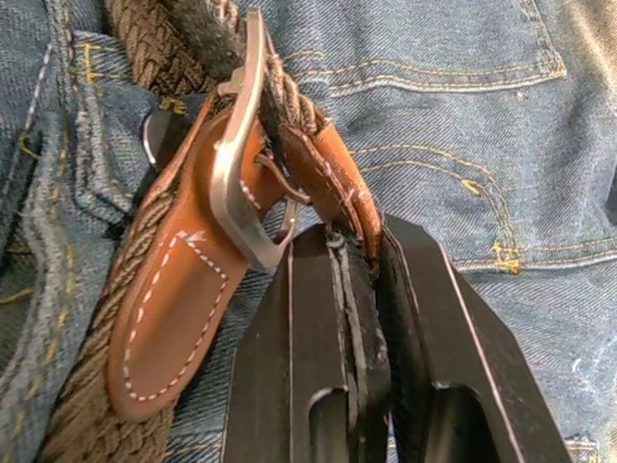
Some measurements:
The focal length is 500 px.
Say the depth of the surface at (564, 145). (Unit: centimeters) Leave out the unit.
22.6
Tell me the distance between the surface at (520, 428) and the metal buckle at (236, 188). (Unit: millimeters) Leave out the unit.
55
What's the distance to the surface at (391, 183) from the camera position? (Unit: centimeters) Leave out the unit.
14.5
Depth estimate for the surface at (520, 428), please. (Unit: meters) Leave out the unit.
0.055
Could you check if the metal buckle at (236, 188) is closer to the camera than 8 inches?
yes
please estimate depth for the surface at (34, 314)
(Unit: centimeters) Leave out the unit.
6.8
